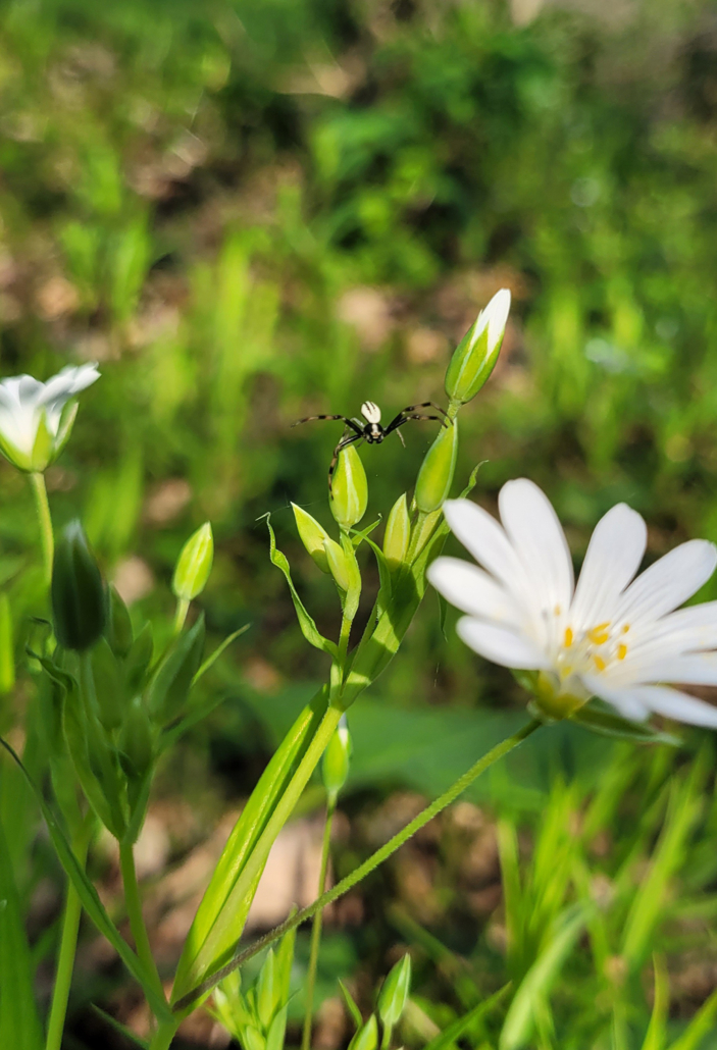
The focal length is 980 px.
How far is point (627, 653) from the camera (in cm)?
7.9
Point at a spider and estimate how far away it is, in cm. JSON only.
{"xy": [374, 426], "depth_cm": 9.3}
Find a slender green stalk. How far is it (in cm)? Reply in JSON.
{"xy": [364, 867], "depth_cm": 7.1}
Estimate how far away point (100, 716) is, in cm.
7.5
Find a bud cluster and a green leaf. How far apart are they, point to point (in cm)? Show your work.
Bud cluster: pixel (115, 678), depth ≈ 7.5 cm
Green leaf: pixel (245, 847), depth ≈ 7.9 cm
Offset in the image plane ≈ 1.7 cm
Depth offset = 7.9 - 7.5 = 0.4 cm
Total distance = sqrt(offset in the image plane^2 + depth offset^2) = sqrt(1.7^2 + 0.4^2) = 1.7 cm
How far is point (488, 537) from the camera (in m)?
0.069
